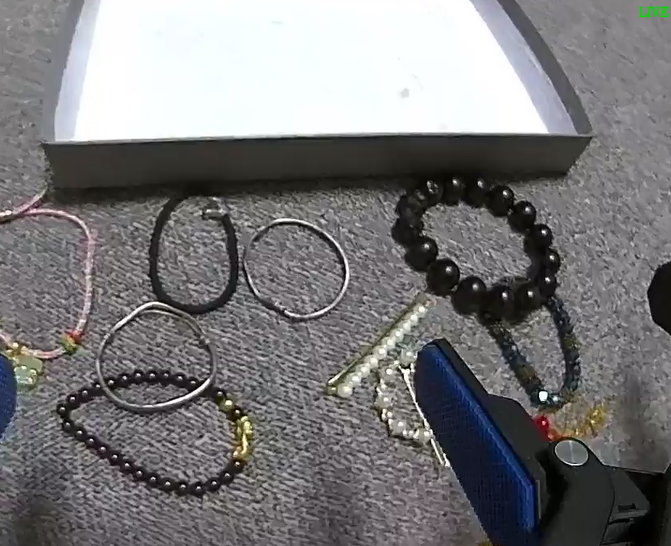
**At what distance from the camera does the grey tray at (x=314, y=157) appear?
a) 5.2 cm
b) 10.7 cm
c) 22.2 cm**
c)

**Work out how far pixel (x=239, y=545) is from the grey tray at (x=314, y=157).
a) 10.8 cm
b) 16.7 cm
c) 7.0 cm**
b)

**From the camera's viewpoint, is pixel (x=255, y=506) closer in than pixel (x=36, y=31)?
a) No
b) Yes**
b)

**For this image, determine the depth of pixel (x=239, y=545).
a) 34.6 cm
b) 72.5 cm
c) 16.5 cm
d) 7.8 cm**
c)

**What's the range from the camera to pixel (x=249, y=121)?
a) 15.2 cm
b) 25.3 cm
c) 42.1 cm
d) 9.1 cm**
b)

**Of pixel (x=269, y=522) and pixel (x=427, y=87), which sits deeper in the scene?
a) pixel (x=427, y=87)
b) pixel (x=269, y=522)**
a)

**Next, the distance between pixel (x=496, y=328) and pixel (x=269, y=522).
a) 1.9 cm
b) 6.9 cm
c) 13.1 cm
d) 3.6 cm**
c)

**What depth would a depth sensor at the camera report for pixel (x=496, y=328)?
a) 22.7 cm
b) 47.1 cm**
a)

